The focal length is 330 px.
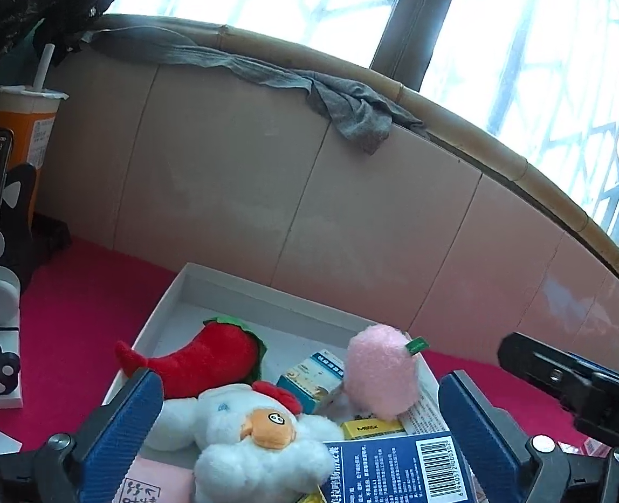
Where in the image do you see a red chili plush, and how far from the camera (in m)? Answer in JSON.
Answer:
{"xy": [203, 357], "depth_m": 0.200}

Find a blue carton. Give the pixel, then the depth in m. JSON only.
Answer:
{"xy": [399, 478], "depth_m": 0.130}

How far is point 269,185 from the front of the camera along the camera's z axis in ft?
1.150

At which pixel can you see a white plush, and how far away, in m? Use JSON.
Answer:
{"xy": [251, 443], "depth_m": 0.134}

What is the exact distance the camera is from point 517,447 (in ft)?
0.197

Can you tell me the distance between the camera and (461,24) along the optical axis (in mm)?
481

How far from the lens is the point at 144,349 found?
7.97 inches

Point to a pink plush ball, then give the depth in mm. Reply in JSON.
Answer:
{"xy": [383, 370], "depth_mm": 236}

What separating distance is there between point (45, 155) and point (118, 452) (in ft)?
1.313

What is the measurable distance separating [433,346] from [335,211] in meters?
0.247

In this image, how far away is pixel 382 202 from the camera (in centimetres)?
36.9

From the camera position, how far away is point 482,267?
0.412m

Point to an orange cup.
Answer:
(22, 130)

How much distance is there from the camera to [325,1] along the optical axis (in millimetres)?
474

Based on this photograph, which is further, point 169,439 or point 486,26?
point 486,26

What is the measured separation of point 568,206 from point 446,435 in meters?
0.502

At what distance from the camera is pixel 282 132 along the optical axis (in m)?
0.333

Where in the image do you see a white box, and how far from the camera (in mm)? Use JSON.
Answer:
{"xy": [219, 287], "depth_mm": 318}

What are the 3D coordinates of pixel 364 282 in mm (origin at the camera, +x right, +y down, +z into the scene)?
(66, 37, 398)

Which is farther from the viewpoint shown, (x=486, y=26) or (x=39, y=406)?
(x=486, y=26)

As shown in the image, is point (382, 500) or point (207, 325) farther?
point (207, 325)

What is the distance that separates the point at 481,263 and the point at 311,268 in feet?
0.762

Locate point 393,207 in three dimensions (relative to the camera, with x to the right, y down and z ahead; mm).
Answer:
(96, -52, 372)
